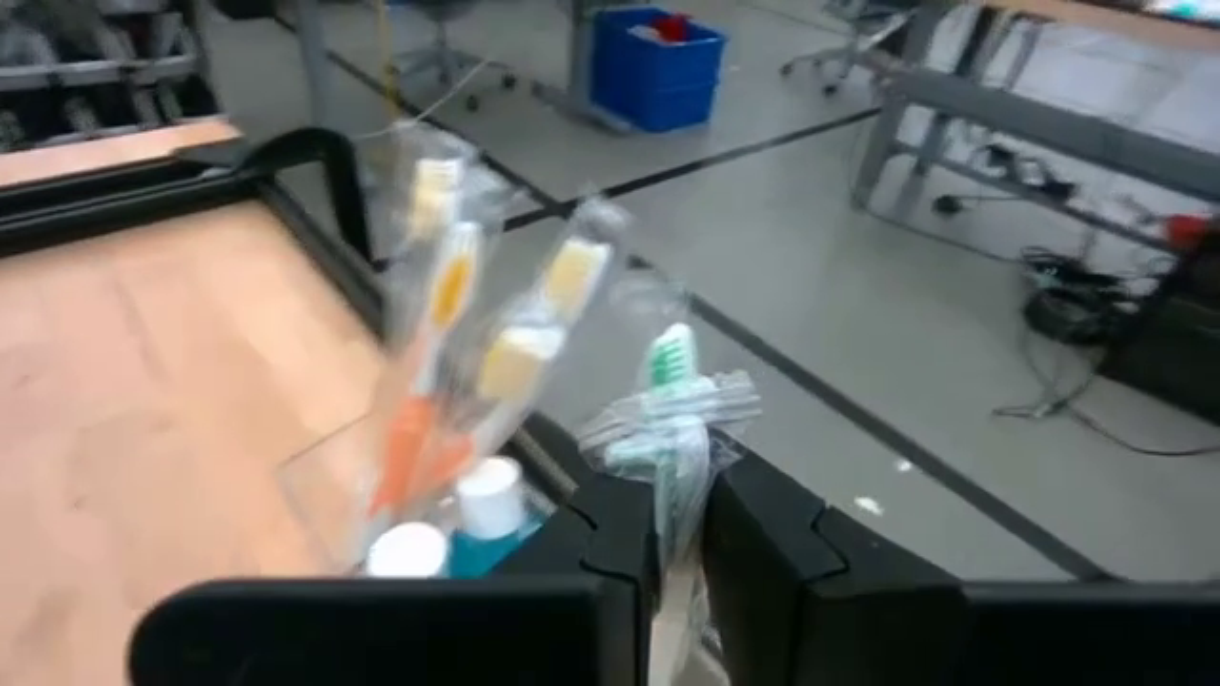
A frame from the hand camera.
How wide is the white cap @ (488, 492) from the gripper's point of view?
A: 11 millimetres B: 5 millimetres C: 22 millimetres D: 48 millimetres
C
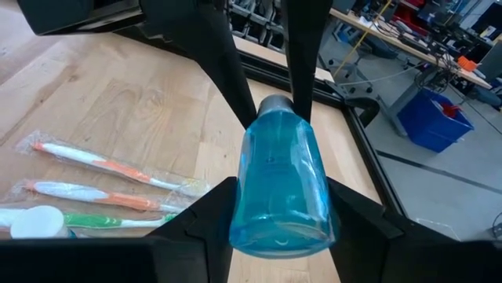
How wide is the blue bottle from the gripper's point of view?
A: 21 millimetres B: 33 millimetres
B
